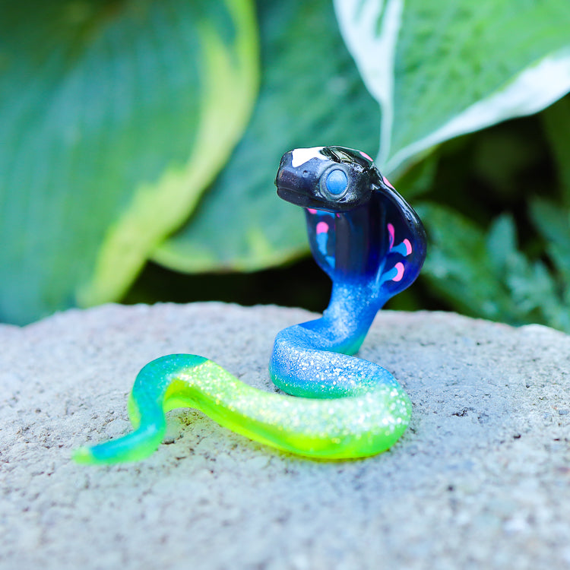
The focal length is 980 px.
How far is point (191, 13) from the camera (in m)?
0.228
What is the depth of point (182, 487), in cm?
14.1
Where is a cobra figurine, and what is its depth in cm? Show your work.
Pixel: (311, 347)
Edge pixels: (131, 460), (399, 195)
Size in pixels = √((399 - 131)² + (460 - 195)²) = 377 px
Real size ≈ 6.0 cm
Distance from the camera = focal length · real size / size in pixels = 980 · 6.0 / 377 = 15.6 cm
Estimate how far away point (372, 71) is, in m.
0.195
